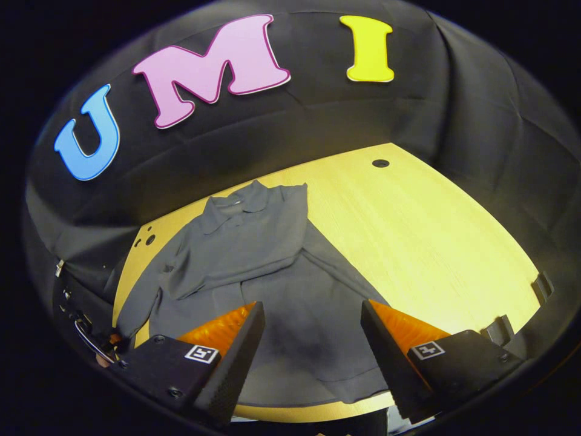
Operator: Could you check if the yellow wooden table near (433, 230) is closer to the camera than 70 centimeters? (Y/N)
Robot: Y
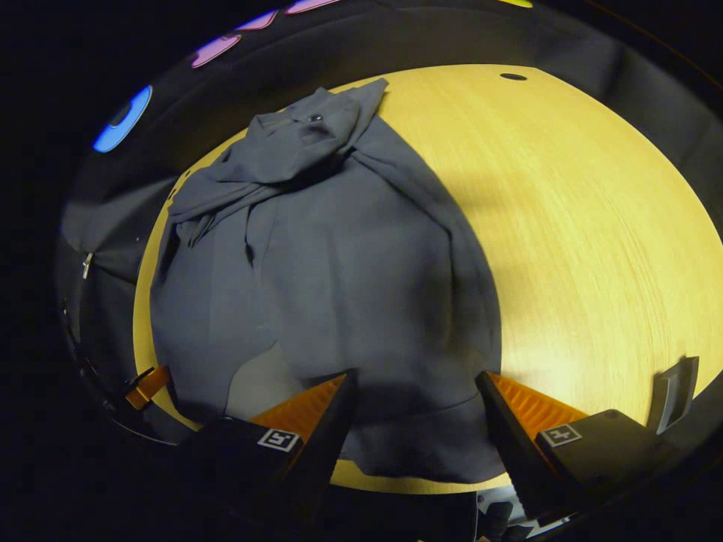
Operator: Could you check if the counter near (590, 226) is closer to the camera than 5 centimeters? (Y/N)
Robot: N
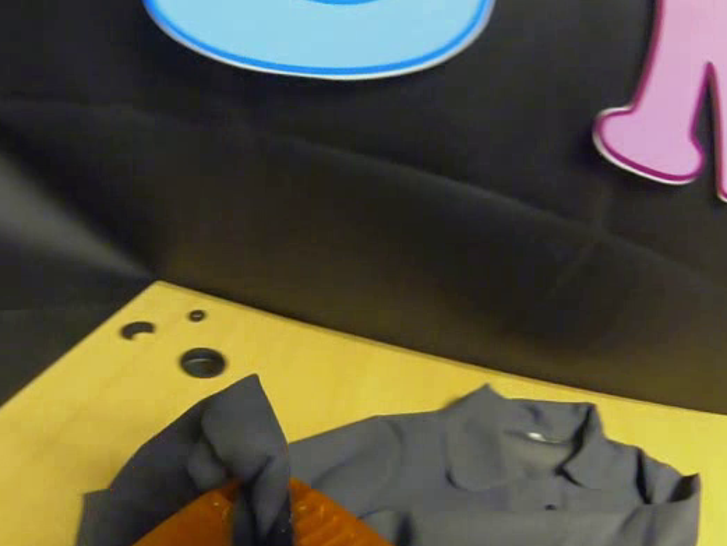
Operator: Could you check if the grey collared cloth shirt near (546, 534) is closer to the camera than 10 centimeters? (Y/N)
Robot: N
